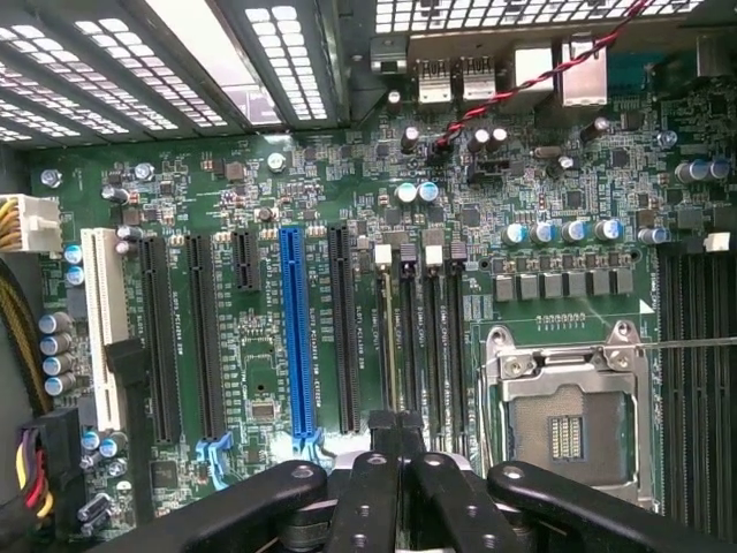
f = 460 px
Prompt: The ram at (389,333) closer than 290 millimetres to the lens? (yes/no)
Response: Yes

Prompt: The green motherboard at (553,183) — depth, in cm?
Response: Roughly 20.0 centimetres.

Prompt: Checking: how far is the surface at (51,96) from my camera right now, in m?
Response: Maybe 0.145 metres.

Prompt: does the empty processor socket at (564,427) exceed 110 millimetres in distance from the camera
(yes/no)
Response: Yes

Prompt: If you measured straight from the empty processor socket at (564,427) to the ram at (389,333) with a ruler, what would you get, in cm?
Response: 9.7 centimetres or so.

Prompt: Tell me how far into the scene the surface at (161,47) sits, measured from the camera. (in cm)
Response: Around 12.0 centimetres.

